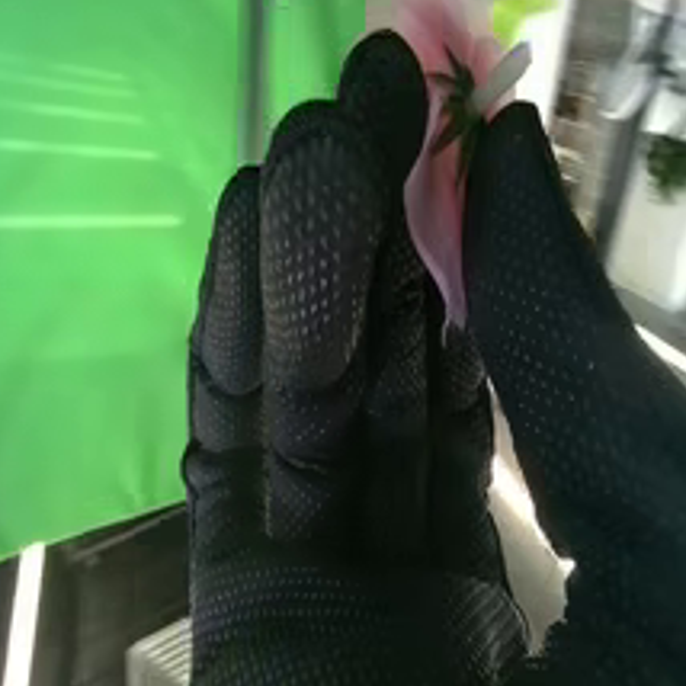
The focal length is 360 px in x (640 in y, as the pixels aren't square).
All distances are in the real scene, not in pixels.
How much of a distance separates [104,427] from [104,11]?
611 millimetres

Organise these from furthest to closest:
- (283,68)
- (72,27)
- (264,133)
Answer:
1. (283,68)
2. (72,27)
3. (264,133)

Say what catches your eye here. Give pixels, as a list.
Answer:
- pink flower [447,190]

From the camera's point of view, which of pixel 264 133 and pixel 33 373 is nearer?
pixel 264 133

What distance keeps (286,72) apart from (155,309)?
21.63 inches

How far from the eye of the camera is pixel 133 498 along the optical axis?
1.118 meters

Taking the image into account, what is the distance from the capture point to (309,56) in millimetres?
1113

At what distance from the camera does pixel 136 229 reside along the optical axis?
0.941m

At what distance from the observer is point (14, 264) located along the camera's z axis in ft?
2.678

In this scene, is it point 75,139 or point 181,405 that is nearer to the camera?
point 75,139

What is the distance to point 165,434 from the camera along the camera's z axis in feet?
3.722

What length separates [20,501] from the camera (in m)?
0.947

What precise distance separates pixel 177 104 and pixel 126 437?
563 millimetres

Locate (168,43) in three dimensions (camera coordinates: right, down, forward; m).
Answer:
(-0.428, -0.413, 0.876)

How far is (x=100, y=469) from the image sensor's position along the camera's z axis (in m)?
1.037

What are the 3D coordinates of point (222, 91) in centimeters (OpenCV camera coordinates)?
(-33.1, -39.0, 98.9)

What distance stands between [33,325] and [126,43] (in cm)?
44.3

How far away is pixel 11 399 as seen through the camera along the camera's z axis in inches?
34.62
